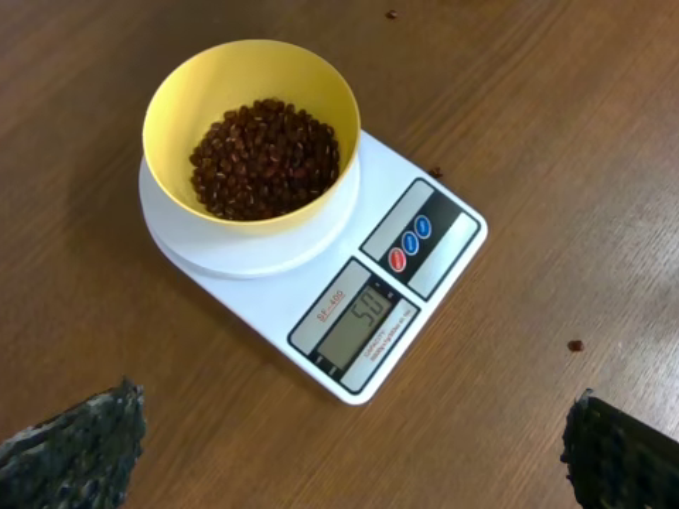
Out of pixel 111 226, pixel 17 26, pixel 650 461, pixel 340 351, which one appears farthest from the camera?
pixel 17 26

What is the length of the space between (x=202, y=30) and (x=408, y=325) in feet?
0.98

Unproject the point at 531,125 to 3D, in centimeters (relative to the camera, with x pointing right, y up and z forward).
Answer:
(15.0, 10.1, 35.1)

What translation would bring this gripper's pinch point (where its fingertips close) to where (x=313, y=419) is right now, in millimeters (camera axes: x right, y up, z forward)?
(-20, -69, 191)

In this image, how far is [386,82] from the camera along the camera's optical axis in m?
0.37

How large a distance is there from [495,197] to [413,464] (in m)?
0.19

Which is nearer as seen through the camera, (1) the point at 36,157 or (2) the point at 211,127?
(2) the point at 211,127

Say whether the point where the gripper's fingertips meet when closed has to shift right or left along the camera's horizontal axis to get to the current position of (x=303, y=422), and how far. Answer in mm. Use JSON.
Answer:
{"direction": "left", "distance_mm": 26}

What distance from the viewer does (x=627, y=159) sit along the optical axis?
0.34m

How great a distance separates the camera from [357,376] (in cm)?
27.8

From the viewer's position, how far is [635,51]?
0.37m

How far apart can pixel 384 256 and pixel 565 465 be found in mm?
170

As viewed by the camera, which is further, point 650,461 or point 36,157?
point 36,157

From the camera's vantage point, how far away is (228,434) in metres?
0.28

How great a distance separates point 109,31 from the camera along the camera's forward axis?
39.0 cm

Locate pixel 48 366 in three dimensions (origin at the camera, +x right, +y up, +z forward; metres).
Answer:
(-0.186, -0.072, 0.301)

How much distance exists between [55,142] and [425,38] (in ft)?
0.99

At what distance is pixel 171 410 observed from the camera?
29.0 cm

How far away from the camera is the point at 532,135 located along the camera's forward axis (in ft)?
1.14

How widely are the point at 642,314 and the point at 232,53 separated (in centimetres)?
31.7

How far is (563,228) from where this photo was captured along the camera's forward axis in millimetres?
323

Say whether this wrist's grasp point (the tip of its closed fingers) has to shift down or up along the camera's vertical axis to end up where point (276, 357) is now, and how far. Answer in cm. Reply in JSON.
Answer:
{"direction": "down", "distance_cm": 3.2}

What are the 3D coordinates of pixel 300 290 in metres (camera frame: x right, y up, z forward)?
(-0.024, -0.022, 0.289)

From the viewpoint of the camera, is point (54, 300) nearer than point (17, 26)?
Yes

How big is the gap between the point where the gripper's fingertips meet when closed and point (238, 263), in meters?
0.20

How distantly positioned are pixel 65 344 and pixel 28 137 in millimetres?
167

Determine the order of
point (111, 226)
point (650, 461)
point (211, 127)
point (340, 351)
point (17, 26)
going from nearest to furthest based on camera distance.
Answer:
point (650, 461) → point (340, 351) → point (211, 127) → point (111, 226) → point (17, 26)
